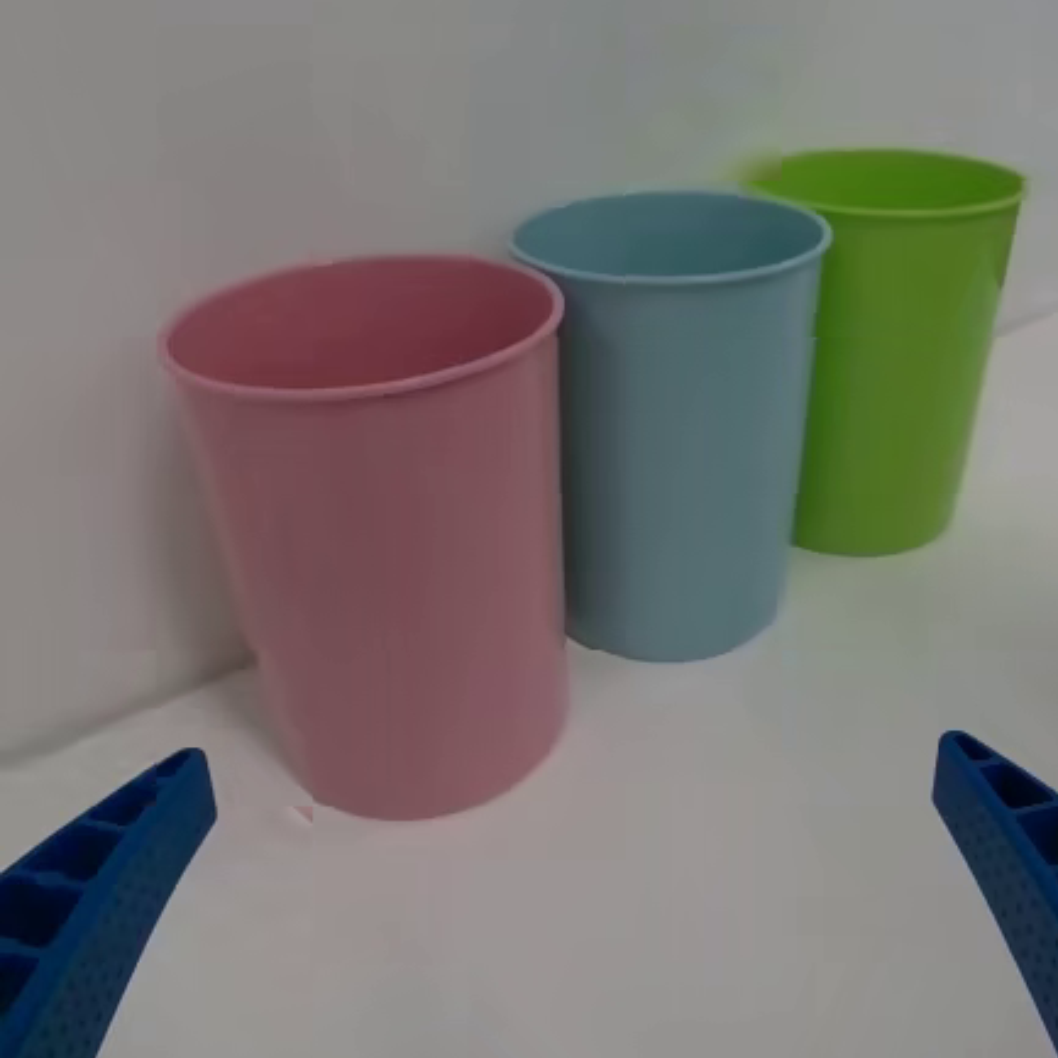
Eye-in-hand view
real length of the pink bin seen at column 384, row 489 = 26.5 cm
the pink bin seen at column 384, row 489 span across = 14.2 cm
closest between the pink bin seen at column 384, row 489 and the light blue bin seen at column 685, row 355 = the pink bin
